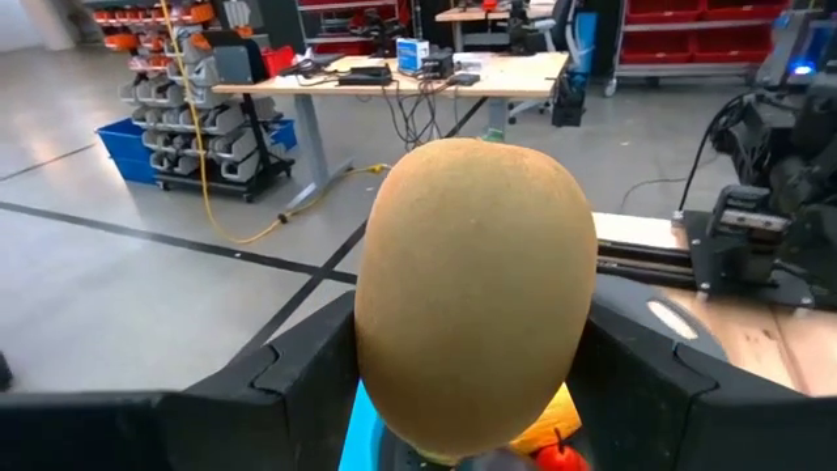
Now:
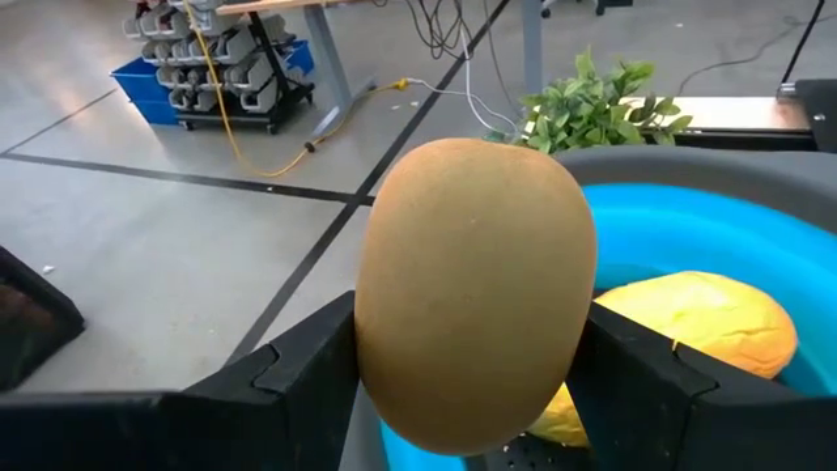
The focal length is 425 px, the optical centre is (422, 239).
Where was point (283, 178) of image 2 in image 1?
[252, 245]
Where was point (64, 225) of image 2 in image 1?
[12, 273]
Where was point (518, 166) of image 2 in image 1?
moved
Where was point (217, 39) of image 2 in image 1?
[208, 112]
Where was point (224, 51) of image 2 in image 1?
[213, 123]
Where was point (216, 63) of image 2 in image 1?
[203, 132]
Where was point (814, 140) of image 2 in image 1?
[690, 259]
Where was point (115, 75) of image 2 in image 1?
[100, 132]
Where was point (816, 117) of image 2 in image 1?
[694, 241]
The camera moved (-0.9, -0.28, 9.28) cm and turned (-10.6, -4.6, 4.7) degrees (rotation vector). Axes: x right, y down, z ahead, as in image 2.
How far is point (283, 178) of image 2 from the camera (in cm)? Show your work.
In image 1: (252, 245)
Lens distortion: small
Without the rotation = (252, 245) rotated by (10.6, 4.6, -4.7) degrees = (287, 179)
Shift in x = 287 - 283 = 4 px, too small to triangulate
Depth by eye ~ 228.8 cm
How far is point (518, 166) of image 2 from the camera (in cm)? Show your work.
In image 1: it moved, so can't triangulate
Depth by eye ~ 7.8 cm
